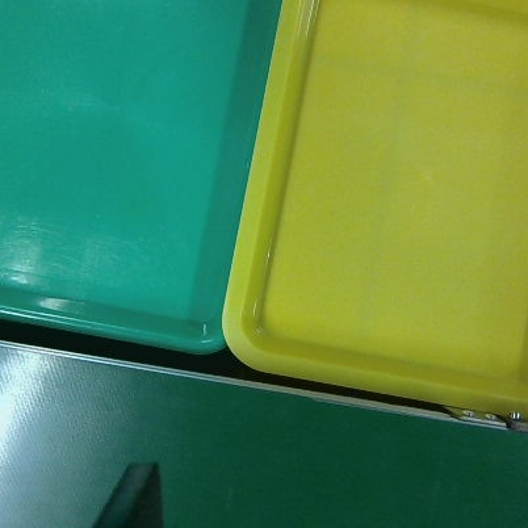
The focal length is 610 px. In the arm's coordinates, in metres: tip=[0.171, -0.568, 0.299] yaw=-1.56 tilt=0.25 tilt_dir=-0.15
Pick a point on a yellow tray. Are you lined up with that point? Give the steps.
Yellow tray: pixel (420, 246)
Spot straight below the gripper: (304, 391)
Error right in the image ≈ 0.092 m
Error up in the image ≈ 0.101 m
Image right, in the arm's axes = (cos(yaw), sin(yaw)) = (cos(-1.56), sin(-1.56)) = (0.011, -1.000)
Image up, in the arm's axes = (-sin(yaw), cos(yaw)) = (1.000, 0.011)
Move = error right · image right + error up · image up = 0.092 · (0.011, -1.000) + 0.101 · (1.000, 0.011) = (0.102, -0.091) m
Target = tip + move = (0.171, -0.568) + (0.102, -0.091) = (0.273, -0.659) m
Length of the move = √(0.102² + (-0.091)²) = 0.137 m
Lined up (within 0.02 m)? 0.137 ≥ 0.02, so no
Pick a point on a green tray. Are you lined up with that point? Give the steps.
Green tray: pixel (86, 145)
Spot straight below the gripper: (304, 391)
Error right in the image ≈ -0.159 m
Error up in the image ≈ 0.181 m
Image right, in the arm's axes = (cos(yaw), sin(yaw)) = (cos(-1.56), sin(-1.56)) = (0.011, -1.000)
Image up, in the arm's axes = (-sin(yaw), cos(yaw)) = (1.000, 0.011)
Move = error right · image right + error up · image up = -0.159 · (0.011, -1.000) + 0.181 · (1.000, 0.011) = (0.179, 0.161) m
Target = tip + move = (0.171, -0.568) + (0.179, 0.161) = (0.350, -0.407) m
Length of the move = √(0.179² + 0.161²) = 0.241 m
Lined up (within 0.02 m)? 0.241 ≥ 0.02, so no
